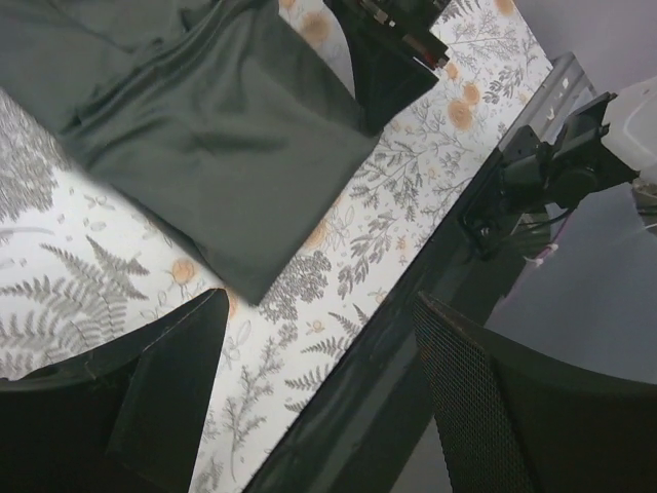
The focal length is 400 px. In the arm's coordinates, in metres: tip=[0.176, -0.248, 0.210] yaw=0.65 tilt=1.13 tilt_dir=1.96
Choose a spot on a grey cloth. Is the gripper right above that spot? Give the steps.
Grey cloth: at (195, 105)
Spot straight below the gripper: (198, 311)
Error right in the picture ≈ -0.019 m
Error up in the picture ≈ 0.155 m
Picture right, in the arm's axes = (cos(yaw), sin(yaw)) = (cos(0.65), sin(0.65)) = (0.796, 0.605)
Picture up, in the arm's axes = (-sin(yaw), cos(yaw)) = (-0.605, 0.796)
Move = error right * picture right + error up * picture up = -0.019 * (0.796, 0.605) + 0.155 * (-0.605, 0.796) = (-0.109, 0.112) m
Target = tip + move = (0.176, -0.248) + (-0.109, 0.112) = (0.067, -0.136) m
Distance to move = sqrt((-0.109)^2 + 0.112^2) = 0.156 m
Lined up (within 0.02 m)? 0.156 >= 0.02, so no
